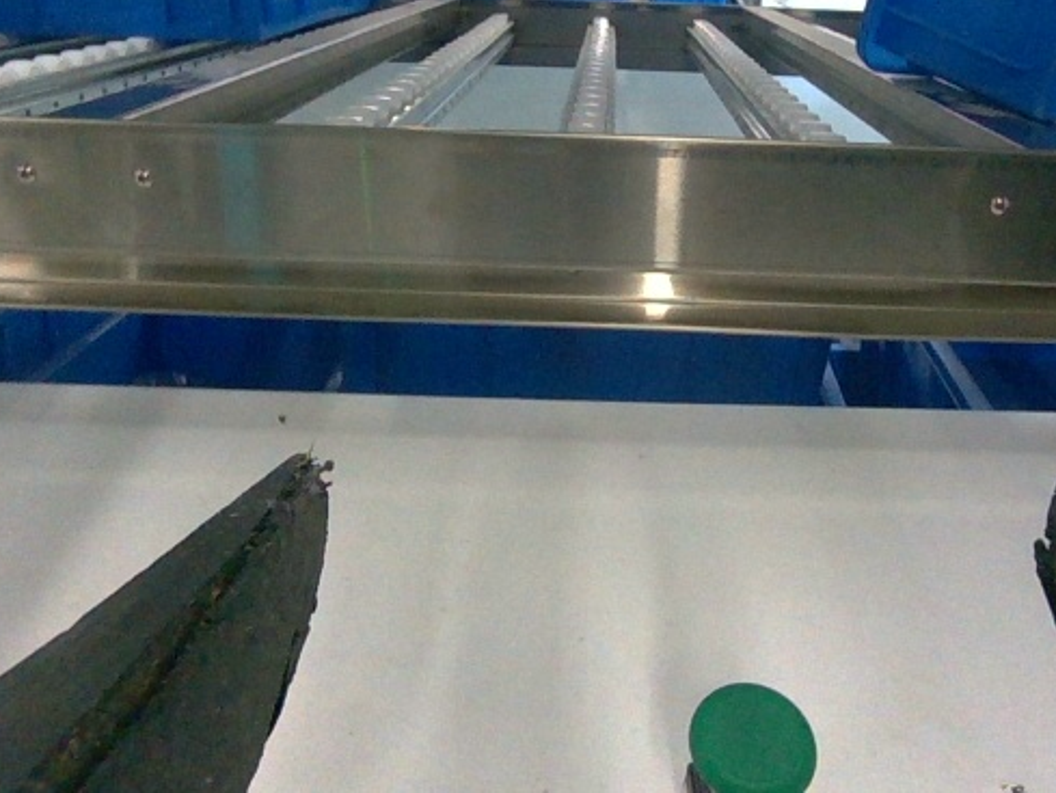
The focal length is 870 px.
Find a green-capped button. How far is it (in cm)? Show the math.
Location: (754, 735)
Opposite edges: (689, 737), (815, 737)
Apparent size = 815 - 689 = 126 px
Physical size: about 3.9 cm
Depth = focal length * physical size / apparent size = 870 * 3.9 / 126 = 26.9 cm
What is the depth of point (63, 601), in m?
0.39
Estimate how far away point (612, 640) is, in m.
0.37
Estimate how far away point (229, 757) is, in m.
0.08
